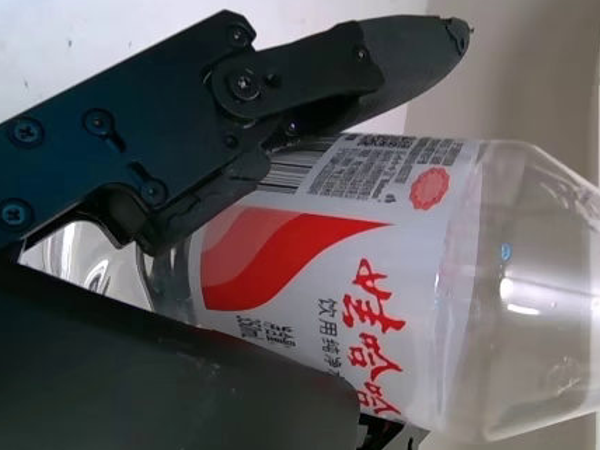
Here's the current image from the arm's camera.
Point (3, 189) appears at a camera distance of 6.8 centimetres.
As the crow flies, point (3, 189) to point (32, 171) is 0.4 centimetres.
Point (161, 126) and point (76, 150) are 1.2 centimetres apart.
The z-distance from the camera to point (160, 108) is 7.8 centimetres.
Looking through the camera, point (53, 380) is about 5.5 centimetres away.
